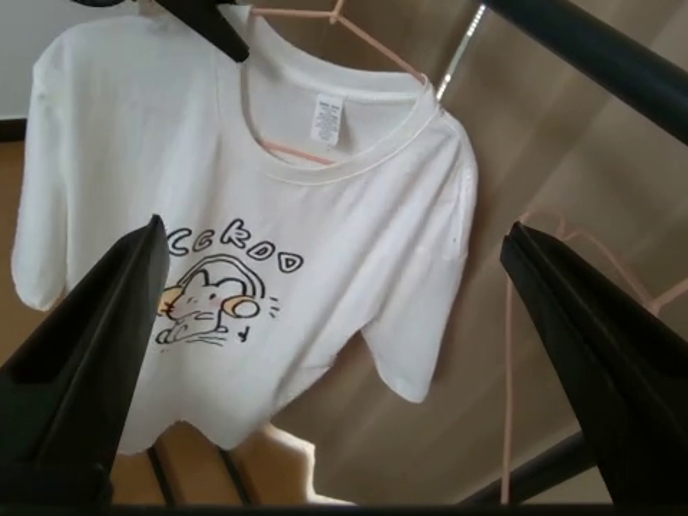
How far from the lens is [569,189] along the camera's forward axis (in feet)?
1.715

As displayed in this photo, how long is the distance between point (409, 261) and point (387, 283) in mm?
43

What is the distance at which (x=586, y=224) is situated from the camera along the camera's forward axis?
1.710 feet

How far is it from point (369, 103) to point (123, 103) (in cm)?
23.3

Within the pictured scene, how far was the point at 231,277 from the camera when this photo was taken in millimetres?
586

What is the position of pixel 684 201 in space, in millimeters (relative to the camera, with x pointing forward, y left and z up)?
(449, -314, 52)

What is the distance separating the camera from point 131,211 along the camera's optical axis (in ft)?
1.567

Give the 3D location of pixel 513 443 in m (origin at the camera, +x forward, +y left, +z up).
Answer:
(0.675, -0.242, -0.265)

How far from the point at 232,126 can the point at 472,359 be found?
501 mm

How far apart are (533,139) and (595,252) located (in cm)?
14.5

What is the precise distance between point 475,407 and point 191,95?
610 mm

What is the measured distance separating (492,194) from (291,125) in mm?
289

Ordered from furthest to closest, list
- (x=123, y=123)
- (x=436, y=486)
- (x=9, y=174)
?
1. (x=9, y=174)
2. (x=436, y=486)
3. (x=123, y=123)

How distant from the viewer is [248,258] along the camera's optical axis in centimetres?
57.4

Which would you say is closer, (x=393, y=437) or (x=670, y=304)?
(x=670, y=304)

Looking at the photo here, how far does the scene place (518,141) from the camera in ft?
1.875

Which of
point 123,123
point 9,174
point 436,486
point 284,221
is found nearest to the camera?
point 123,123

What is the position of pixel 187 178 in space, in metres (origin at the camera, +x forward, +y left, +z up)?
(0.466, 0.161, 0.082)

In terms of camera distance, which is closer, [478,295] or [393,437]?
[478,295]

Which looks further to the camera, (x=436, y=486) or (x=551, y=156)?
(x=436, y=486)

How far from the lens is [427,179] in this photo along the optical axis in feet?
1.712

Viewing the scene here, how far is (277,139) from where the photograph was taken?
473 mm

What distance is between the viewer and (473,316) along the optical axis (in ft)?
2.256
